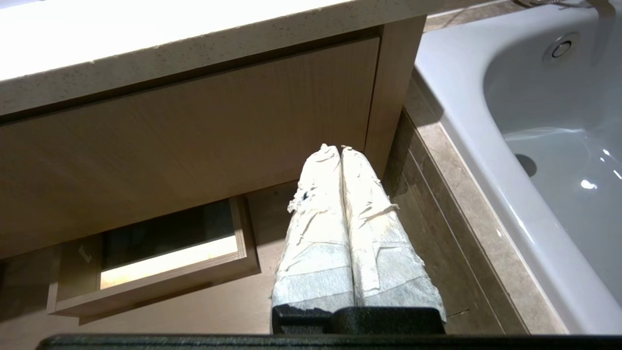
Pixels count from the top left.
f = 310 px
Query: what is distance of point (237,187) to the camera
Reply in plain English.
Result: In camera coordinates, point (237,187) has a depth of 65.9 cm.
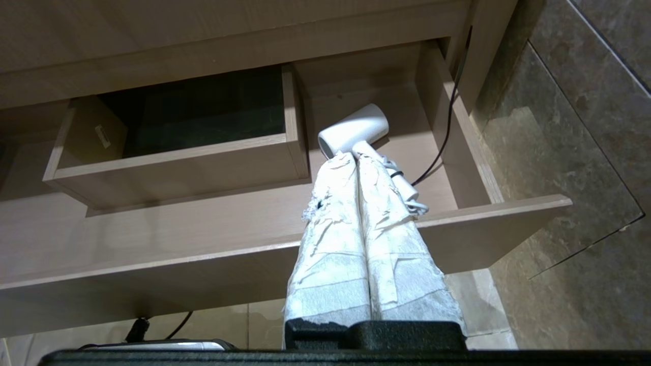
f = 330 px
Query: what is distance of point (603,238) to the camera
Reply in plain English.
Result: In camera coordinates, point (603,238) has a depth of 41.2 cm.
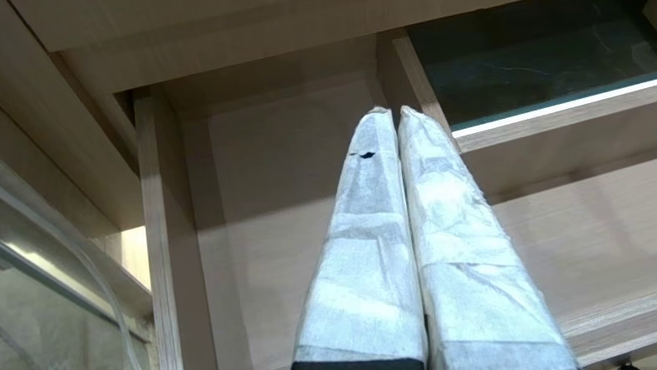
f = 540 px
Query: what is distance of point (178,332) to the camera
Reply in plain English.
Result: In camera coordinates, point (178,332) has a depth of 43.5 cm.
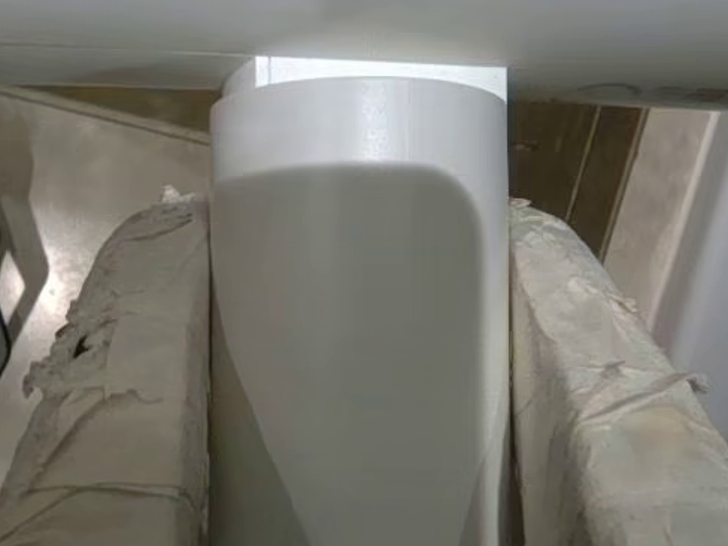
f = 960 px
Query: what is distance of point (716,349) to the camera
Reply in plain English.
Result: In camera coordinates, point (716,349) has a depth of 62.4 cm.
